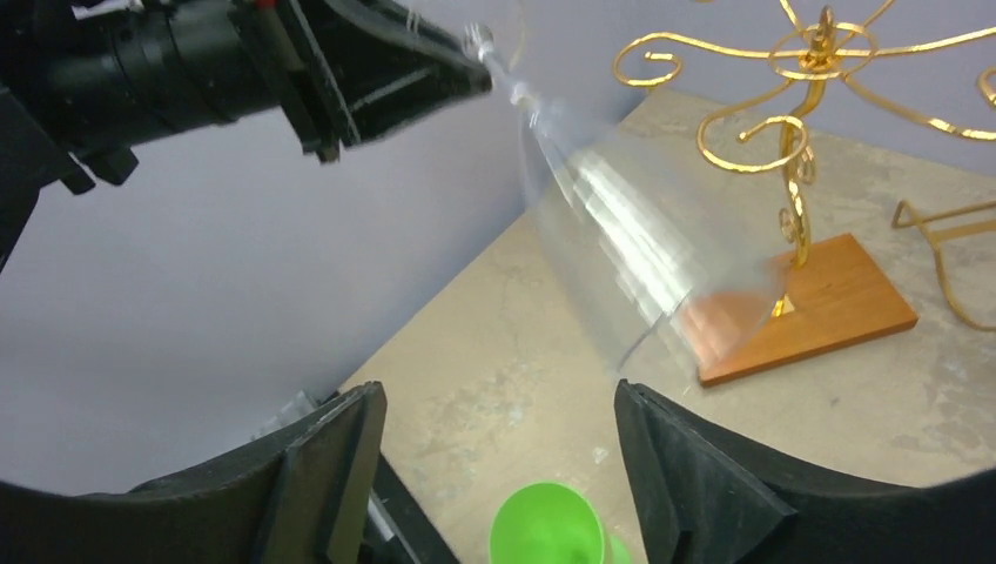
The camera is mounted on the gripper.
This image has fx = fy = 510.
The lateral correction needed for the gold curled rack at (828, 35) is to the right.
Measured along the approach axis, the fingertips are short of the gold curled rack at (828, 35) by 24 cm.
